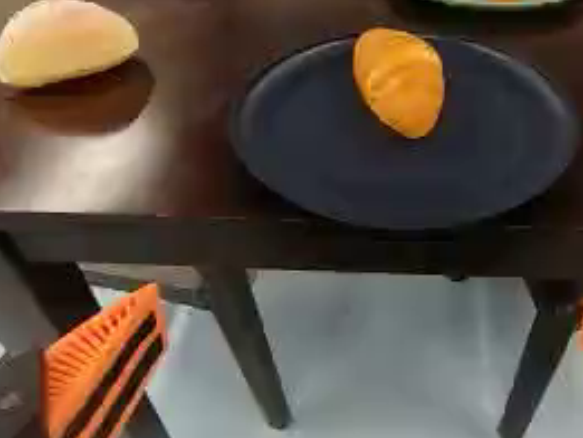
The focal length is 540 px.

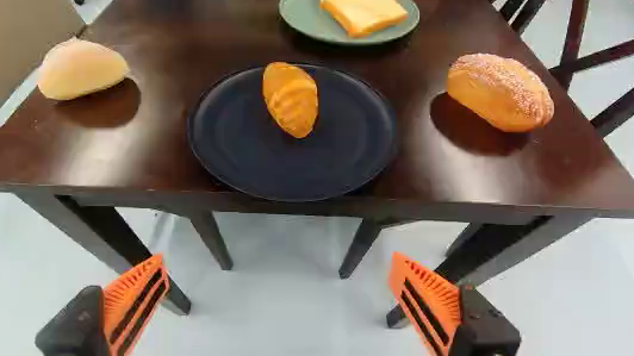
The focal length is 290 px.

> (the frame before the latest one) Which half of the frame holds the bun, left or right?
Left.
